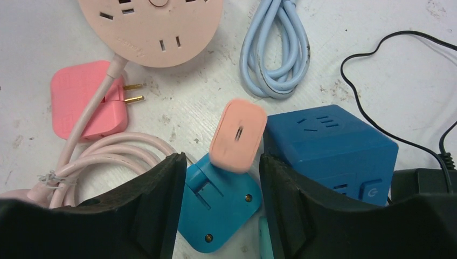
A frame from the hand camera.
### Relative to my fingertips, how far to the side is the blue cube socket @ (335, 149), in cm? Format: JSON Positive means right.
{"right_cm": 6.0}

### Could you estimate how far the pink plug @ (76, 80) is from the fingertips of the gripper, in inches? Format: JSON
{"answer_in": 5.7}

